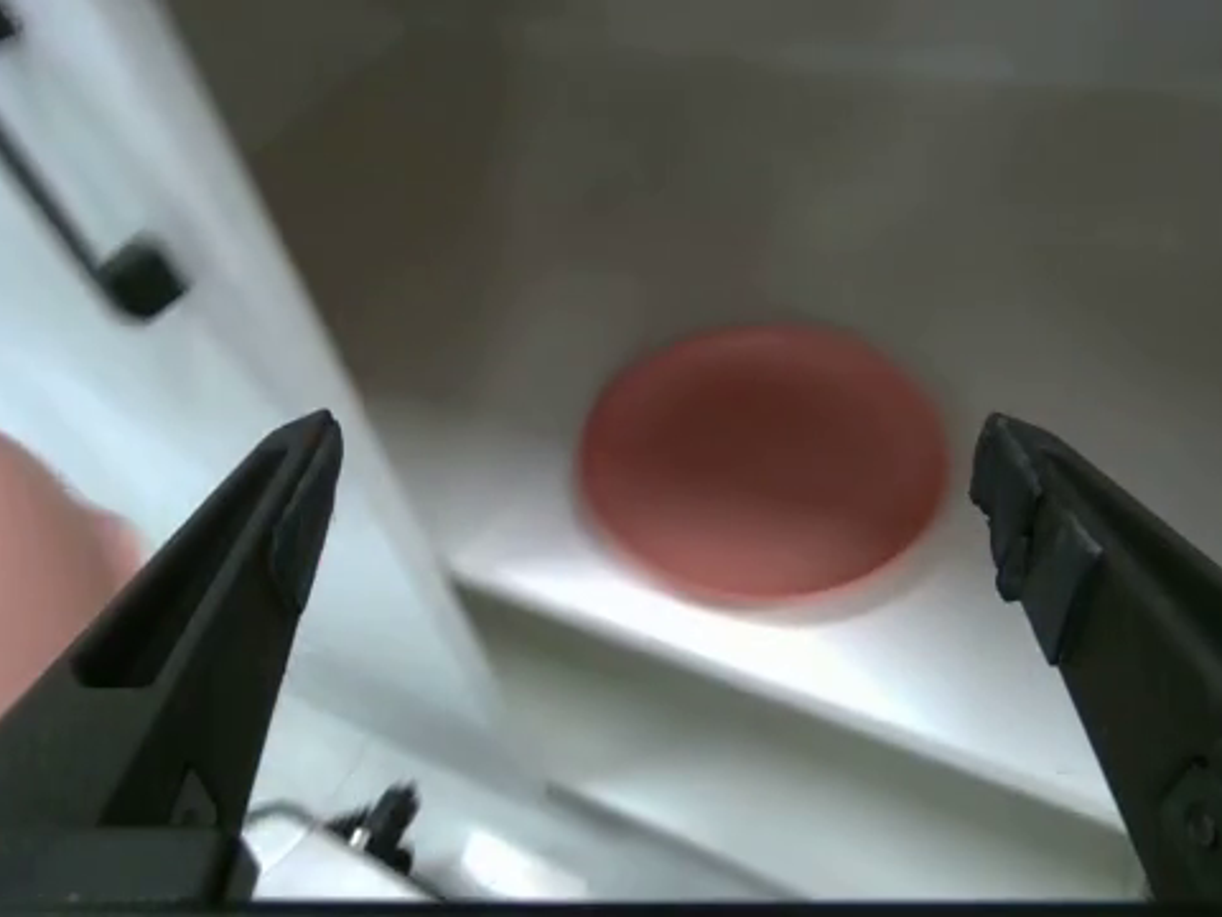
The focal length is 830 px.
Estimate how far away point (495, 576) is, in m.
0.365
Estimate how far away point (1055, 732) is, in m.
0.285
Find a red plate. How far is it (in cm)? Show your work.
Position in the image: (765, 449)
Edge pixels: (579, 464), (945, 464)
Apparent size = 945 − 579 = 366 px
True size ≈ 15.4 cm
Depth = focal length × true size / apparent size = 830 × 15.4 / 366 = 34.9 cm
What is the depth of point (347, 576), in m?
0.376
